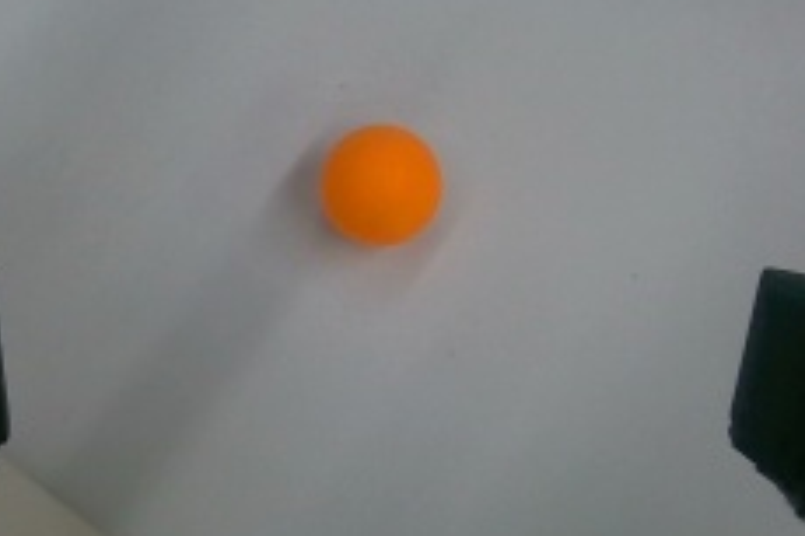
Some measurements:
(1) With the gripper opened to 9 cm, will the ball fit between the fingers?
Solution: yes
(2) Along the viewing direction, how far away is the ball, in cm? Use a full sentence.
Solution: In camera coordinates, the ball has a depth of 24.2 cm.
